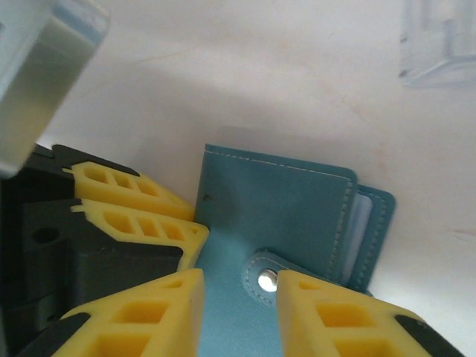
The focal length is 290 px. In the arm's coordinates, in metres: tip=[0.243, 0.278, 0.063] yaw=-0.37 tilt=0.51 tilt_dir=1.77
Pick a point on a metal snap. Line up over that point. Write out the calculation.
Metal snap: pixel (265, 280)
Spot straight below the gripper: (262, 254)
Offset right in the picture ~ 0.002 m
Offset up in the picture ~ -0.011 m
Picture right, in the arm's axes = (cos(yaw), sin(yaw)) = (cos(-0.37), sin(-0.37)) = (0.932, -0.362)
Picture up, in the arm's axes = (-sin(yaw), cos(yaw)) = (0.362, 0.932)
Move = offset right * picture right + offset up * picture up = 0.002 * (0.932, -0.362) + (-0.011) * (0.362, 0.932) = (-0.002, -0.011) m
Goal = tip + move = (0.243, 0.278) + (-0.002, -0.011) = (0.241, 0.267) m
Distance to move = sqrt((-0.002)**2 + (-0.011)**2) = 0.011 m
Already lined up (within 0.02 m)? 0.011 < 0.02, so yes
